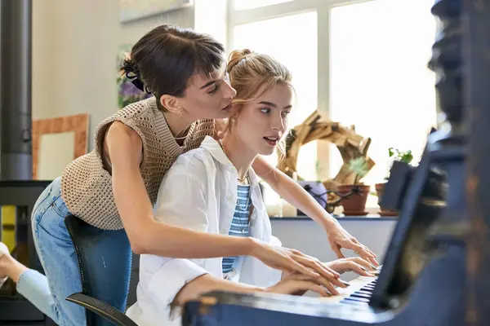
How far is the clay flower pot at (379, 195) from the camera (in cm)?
226.5
